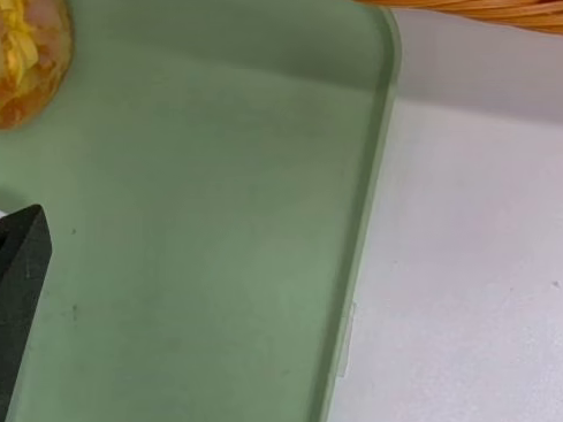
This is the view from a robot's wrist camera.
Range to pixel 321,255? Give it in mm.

299 mm.

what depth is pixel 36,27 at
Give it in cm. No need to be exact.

28 cm.

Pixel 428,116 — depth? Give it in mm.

304 mm.

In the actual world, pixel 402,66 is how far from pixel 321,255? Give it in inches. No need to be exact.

3 in.

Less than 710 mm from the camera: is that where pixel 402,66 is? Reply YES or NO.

YES.

